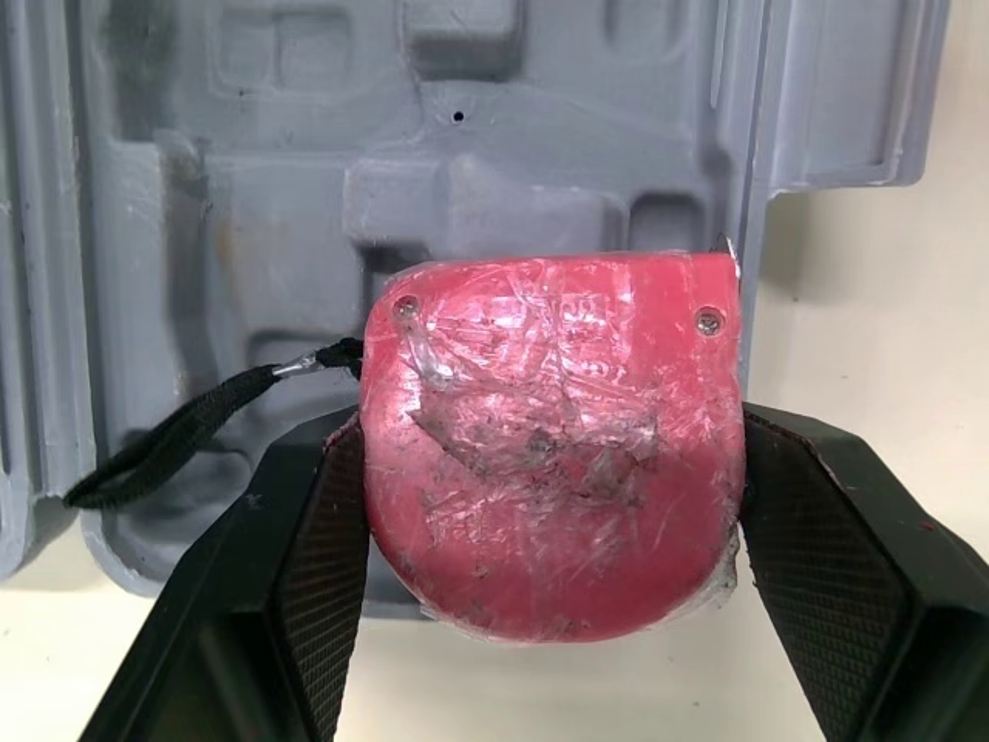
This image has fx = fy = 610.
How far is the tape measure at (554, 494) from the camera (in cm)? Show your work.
Actual size ~ 5.4 cm
Edge pixels: (545, 259), (560, 642)
Size in the image = sqrt((560 - 545)**2 + (642 - 259)**2) = 383 px
Distance from the camera = focal length * actual size / size in the image = 610 * 5.4 / 383 = 8.6 cm
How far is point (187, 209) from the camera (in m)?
0.110
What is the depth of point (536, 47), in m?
0.107
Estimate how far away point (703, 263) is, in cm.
8.9
